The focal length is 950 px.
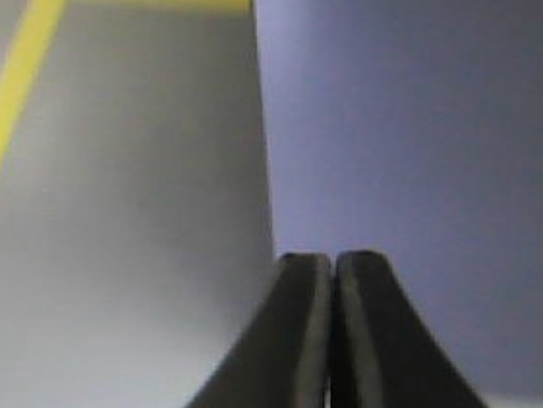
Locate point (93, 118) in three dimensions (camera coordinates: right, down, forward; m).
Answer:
(-0.246, -0.119, 1.341)

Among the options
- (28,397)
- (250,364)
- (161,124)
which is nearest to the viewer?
(250,364)

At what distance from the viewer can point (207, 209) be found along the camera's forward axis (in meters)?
1.25

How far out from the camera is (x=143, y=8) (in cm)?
143.8

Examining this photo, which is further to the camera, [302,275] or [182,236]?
[182,236]

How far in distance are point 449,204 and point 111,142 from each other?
2.108 ft

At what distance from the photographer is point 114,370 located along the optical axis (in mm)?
1153

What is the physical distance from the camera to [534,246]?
82.6cm

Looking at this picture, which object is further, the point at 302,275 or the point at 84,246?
the point at 84,246

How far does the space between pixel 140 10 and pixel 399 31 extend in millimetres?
858

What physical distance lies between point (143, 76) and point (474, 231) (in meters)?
0.69

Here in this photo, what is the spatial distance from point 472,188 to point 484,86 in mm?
125

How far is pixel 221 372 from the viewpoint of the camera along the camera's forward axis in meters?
0.10

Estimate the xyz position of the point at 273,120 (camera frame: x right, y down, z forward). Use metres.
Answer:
(0.002, -0.065, 0.751)

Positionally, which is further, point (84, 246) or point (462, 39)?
point (84, 246)

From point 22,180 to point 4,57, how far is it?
0.23m

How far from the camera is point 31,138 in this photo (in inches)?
52.70

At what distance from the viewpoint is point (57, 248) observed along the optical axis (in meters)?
1.25

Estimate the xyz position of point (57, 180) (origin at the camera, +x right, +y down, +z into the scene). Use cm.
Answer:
(-28.3, -3.2, 129.7)

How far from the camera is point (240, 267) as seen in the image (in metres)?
1.20

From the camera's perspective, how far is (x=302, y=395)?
3.44 inches

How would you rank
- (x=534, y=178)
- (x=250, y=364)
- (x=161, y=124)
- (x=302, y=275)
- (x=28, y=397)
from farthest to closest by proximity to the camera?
(x=161, y=124) > (x=28, y=397) > (x=534, y=178) > (x=302, y=275) > (x=250, y=364)

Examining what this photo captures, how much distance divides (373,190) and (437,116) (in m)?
0.11
